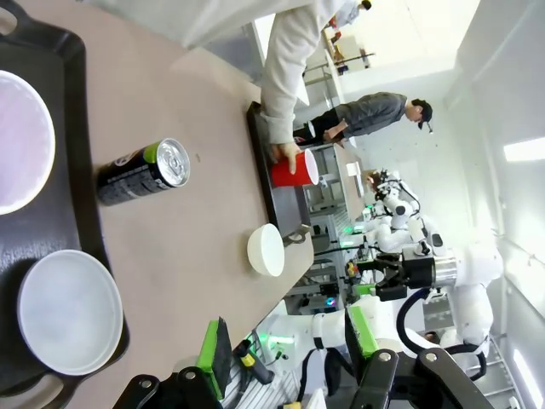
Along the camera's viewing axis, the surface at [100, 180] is 13 in out.
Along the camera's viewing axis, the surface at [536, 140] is 80 in out.
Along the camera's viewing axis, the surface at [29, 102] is 6 in out.
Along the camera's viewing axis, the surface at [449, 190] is 146 in out.
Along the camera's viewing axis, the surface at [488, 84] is 105 in out.
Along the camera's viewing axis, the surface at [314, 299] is 106 in out.
